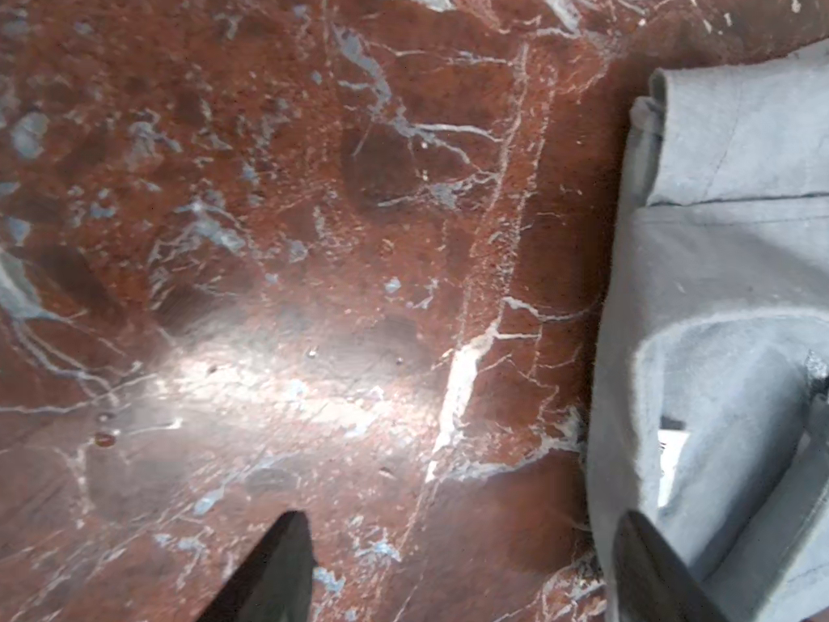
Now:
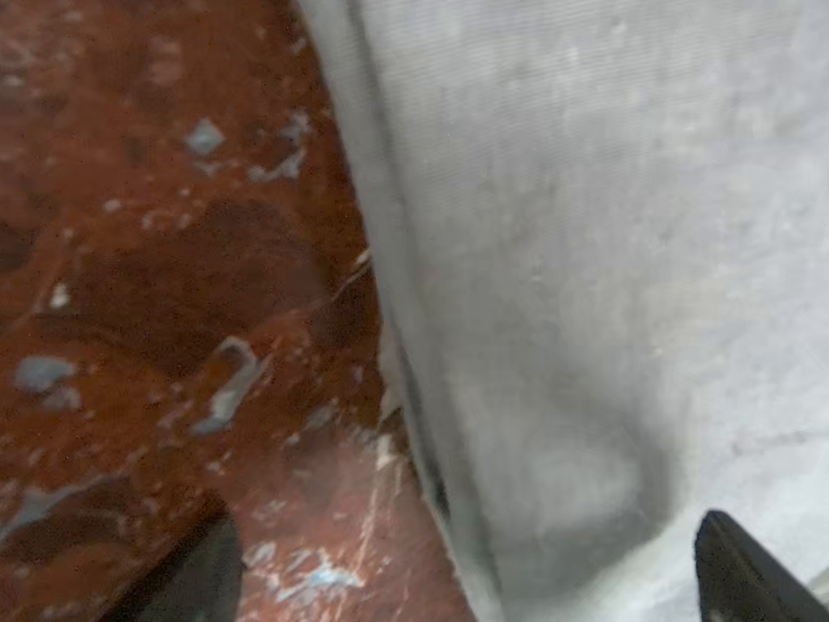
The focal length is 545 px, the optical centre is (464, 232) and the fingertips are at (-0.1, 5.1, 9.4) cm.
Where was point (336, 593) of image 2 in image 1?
[385, 562]
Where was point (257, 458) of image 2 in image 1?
[369, 459]
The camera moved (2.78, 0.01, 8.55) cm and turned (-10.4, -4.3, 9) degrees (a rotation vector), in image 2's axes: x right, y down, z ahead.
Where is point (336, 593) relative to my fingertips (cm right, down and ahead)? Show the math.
Match in image 1: (385, 562)
Lens distortion: small
Corrected for the turn = (385, 562) rotated by (10.4, 4.3, -9) degrees = (472, 442)
Shift in y = 442 - 593 = -151 px
Pixels from centre = 442 - 232 = 210 px
Depth = (focal length * move down - pixels from centre * move ahead) / shift = (545 * 0.01 - 210 * 8.55) / (-151) = (5.45 - 1795.5) / (-151) = -1790.05 / (-151) = 11.9 cm
Right of the camera: about -2.8 cm
Down from the camera: about 7.4 cm
From the fingertips = (right, down, depth) - fingertips = (-2.8, 7.4, 11.9) - (-0.1, 5.1, 9.4) = (-2.7, 2.3, 2.5) cm
Would the fingertips close on that exact spot? no
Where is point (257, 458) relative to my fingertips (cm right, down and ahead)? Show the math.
Match in image 1: (369, 459)
Lens distortion: small
Corrected for the turn = (369, 459) rotated by (10.4, 4.3, -9) degrees = (442, 357)
Shift in x = 442 - 257 = 185 px
Pixels from centre = 442 - 464 = -22 px
Depth = (focal length * move right - pixels from centre * move ahead) / shift = (545 * 2.78 - (-22) * 8.55) / 185 = (1515.1 - (-188.1)) / 185 = 1703.2 / 185 = 9.2 cm
Right of the camera: about -3.5 cm
Down from the camera: about 3.6 cm
From the fingertips = (right, down, depth) - fingertips = (-3.5, 3.6, 9.2) - (-0.1, 5.1, 9.4) = (-3.4, -1.5, -0.2) cm
Would the fingertips close on that exact spot? maybe
